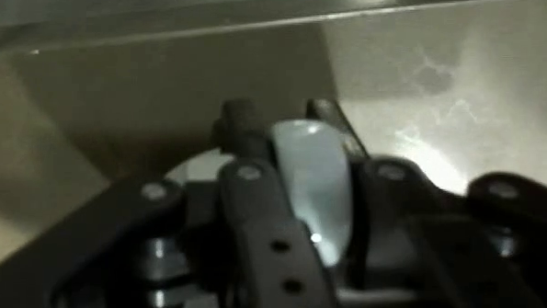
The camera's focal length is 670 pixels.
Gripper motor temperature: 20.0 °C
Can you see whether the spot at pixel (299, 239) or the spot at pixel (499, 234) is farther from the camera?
the spot at pixel (499, 234)
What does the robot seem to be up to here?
Gripping a pale, smooth object
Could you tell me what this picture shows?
A blurry close-up shows dark gripper fingers around a pale, shiny object, with a smooth, reflective metallic-looking surface behind them.
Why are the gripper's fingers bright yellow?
They aren't yellow; the gripper's fingers are black or very dark.
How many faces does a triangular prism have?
Five faces
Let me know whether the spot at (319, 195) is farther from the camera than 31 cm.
no
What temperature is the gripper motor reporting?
20.0 °C
